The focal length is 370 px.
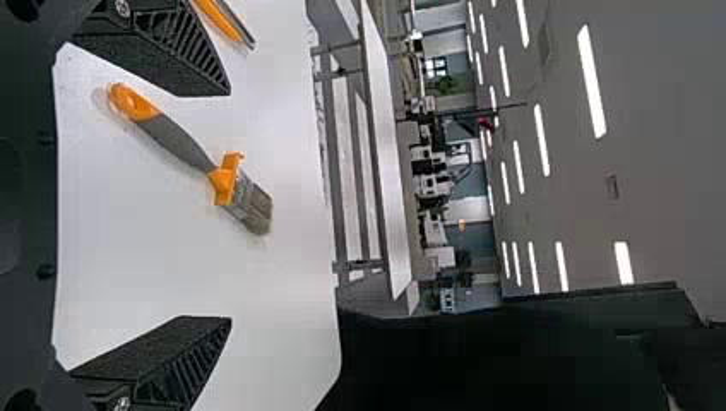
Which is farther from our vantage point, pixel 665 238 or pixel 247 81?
pixel 665 238

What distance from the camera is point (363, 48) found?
56.15 inches

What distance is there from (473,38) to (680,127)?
9.196m

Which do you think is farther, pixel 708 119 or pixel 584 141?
pixel 584 141

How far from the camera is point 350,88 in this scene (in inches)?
169.55

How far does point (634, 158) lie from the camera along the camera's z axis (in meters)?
3.504

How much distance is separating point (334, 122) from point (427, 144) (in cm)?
631.2

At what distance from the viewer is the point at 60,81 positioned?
0.780ft

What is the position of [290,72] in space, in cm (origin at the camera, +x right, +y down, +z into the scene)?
(-13.2, -22.0, 62.3)

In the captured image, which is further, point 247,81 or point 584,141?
point 584,141

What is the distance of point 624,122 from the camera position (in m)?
3.627

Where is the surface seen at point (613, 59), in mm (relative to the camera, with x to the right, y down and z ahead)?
(2461, -1456, 3703)

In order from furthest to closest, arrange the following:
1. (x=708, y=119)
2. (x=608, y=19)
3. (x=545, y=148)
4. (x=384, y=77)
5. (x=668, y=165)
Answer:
1. (x=545, y=148)
2. (x=608, y=19)
3. (x=668, y=165)
4. (x=708, y=119)
5. (x=384, y=77)

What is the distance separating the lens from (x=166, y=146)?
1.021ft

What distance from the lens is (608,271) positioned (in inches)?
173.06

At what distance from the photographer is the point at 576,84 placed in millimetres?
4796

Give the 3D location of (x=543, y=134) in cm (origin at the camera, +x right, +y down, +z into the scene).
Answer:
(308.2, -122.5, 653.5)

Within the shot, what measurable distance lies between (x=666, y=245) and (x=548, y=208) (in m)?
3.719

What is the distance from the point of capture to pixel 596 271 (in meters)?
4.764

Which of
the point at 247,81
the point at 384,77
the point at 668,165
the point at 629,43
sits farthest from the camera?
the point at 629,43

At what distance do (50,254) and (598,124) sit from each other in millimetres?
4892

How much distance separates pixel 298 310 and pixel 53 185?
1.567 feet

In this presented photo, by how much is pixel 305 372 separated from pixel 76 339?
361 mm
